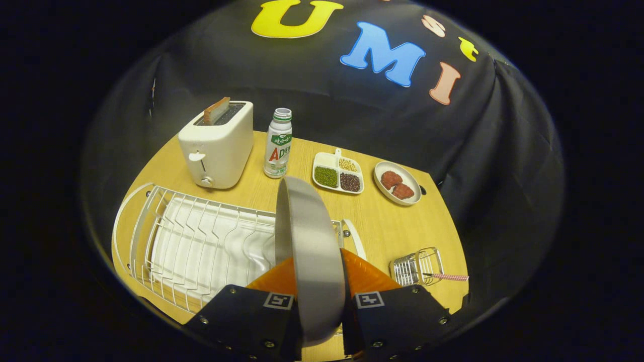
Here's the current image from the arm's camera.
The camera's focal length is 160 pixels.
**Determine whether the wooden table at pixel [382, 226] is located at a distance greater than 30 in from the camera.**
no

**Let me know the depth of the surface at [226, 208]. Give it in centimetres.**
29.5

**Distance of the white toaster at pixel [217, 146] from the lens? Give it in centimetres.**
23.7

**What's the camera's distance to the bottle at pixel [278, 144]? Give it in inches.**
12.9

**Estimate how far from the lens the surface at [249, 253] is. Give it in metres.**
0.253

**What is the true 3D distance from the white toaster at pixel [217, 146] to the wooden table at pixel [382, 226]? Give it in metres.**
0.432

